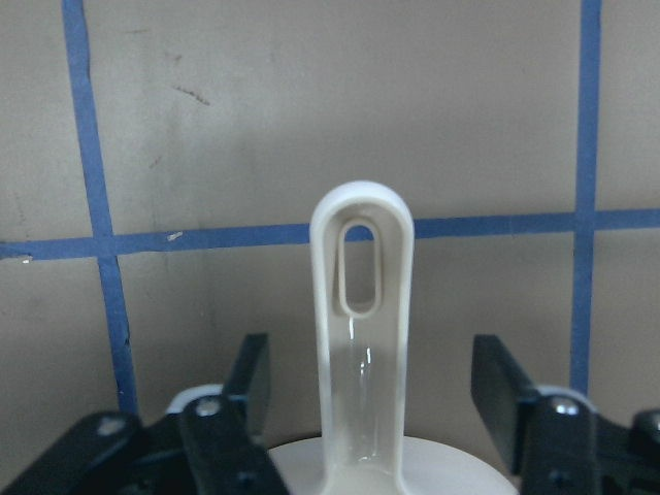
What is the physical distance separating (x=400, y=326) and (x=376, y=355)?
17mm

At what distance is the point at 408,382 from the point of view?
241 millimetres

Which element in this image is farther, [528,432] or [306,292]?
[306,292]

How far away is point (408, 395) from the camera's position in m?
0.242

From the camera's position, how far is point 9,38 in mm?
217

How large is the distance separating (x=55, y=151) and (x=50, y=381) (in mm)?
115

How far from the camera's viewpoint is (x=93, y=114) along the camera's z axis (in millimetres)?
222

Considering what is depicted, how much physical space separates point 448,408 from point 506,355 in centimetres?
12.3

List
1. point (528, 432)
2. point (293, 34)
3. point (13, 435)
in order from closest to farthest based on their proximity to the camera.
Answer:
point (528, 432)
point (293, 34)
point (13, 435)

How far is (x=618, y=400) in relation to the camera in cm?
24.3

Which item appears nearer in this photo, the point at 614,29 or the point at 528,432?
the point at 528,432

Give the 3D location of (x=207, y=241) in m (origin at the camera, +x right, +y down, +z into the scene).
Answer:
(-0.061, -0.002, 0.231)

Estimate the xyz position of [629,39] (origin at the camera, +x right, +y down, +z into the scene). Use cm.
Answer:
(13.6, -9.5, 21.9)

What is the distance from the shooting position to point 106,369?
23.9 centimetres

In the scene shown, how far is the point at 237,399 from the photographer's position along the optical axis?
0.363 feet

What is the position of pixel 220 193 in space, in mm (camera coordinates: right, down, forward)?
(-55, -25, 228)

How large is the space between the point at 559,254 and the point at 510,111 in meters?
0.073

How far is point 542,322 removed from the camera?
9.34 inches

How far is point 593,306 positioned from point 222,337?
7.29 inches

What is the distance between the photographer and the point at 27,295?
0.234m

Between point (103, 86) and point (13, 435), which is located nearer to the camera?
point (103, 86)

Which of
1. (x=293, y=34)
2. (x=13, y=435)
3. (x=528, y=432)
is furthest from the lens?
(x=13, y=435)

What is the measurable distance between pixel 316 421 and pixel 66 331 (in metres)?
0.133
